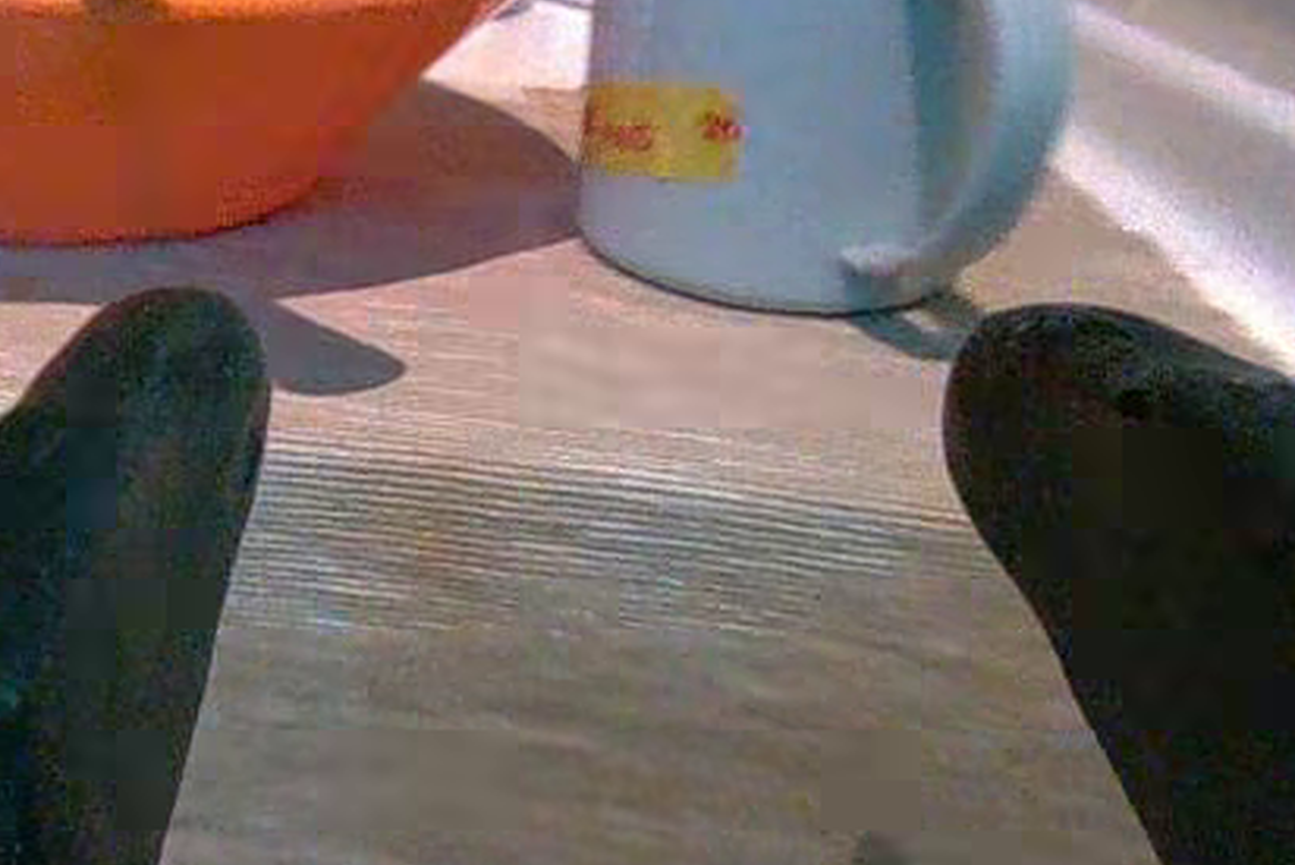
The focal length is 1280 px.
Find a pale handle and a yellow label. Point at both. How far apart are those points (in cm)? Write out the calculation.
Pale handle: at (1016, 7), depth ≈ 18.3 cm
Yellow label: at (677, 133), depth ≈ 22.2 cm
Gap in the image plane ≈ 4.6 cm
Depth gap = 22.2 − 18.3 = 3.9 cm
Total distance = √(gap in the image plane² + depth gap²) = √(4.6² + 3.9²) = 6.0 cm
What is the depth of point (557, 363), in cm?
20.3
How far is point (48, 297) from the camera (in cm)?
21.3
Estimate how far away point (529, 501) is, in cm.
17.2
